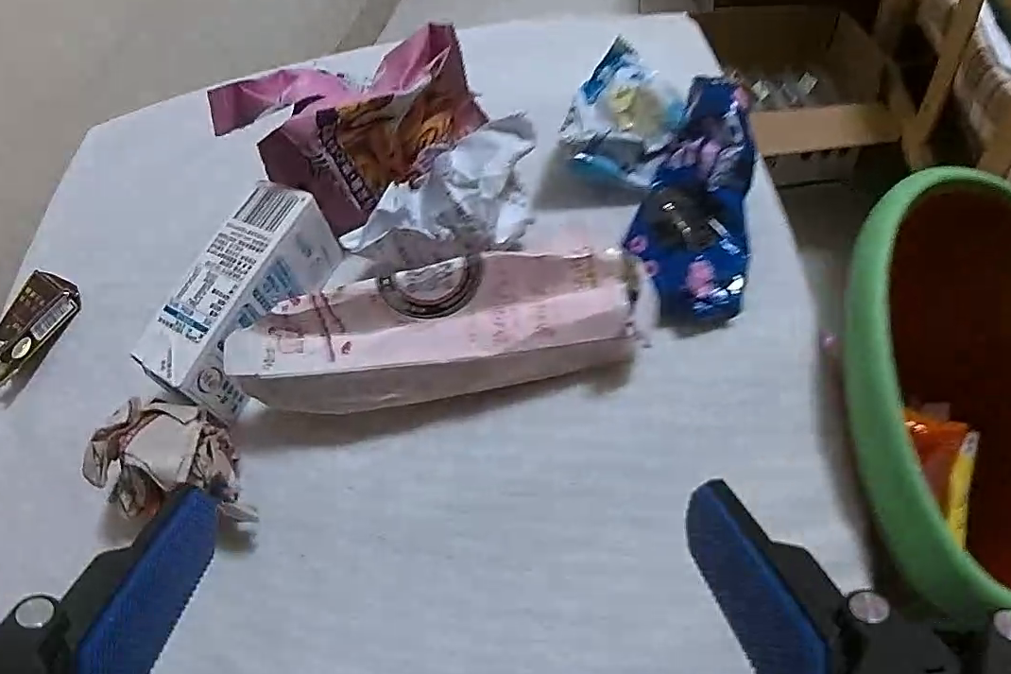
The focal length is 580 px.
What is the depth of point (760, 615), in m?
0.07
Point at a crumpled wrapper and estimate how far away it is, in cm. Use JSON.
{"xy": [164, 449], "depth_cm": 20.3}
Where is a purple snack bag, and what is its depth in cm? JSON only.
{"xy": [363, 128], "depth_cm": 27.1}
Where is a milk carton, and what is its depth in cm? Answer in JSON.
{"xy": [240, 288], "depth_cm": 24.6}
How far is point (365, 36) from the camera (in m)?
1.19
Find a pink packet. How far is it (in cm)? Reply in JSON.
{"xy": [438, 336], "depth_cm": 23.4}
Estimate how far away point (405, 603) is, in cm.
21.5
